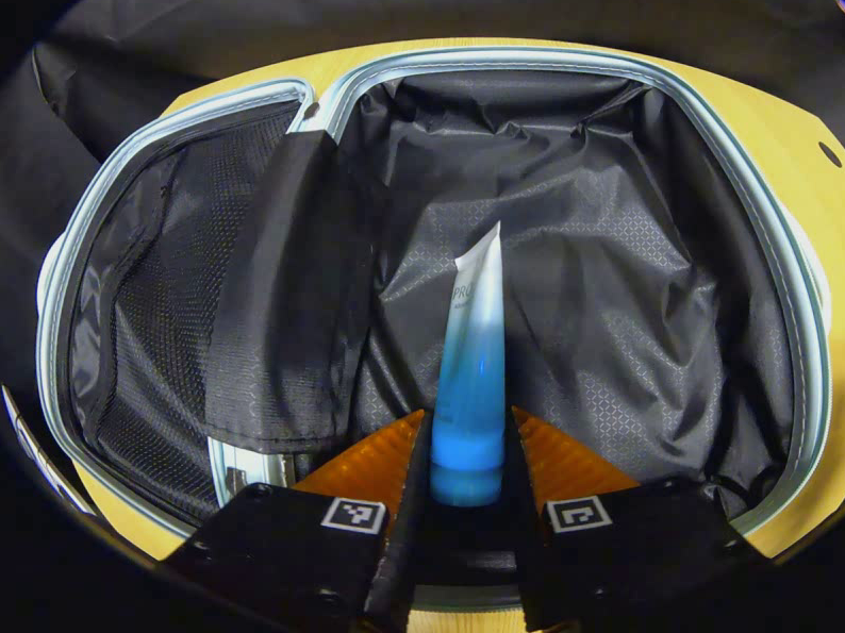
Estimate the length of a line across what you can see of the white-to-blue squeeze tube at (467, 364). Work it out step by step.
Physical size ≈ 2.6 cm
Edge pixels: (442, 363), (504, 366)
Apparent size = √((504 - 442)² + (366 - 363)²) = 62 px
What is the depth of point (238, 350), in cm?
9.2
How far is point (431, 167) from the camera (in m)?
0.206
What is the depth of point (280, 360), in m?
0.100
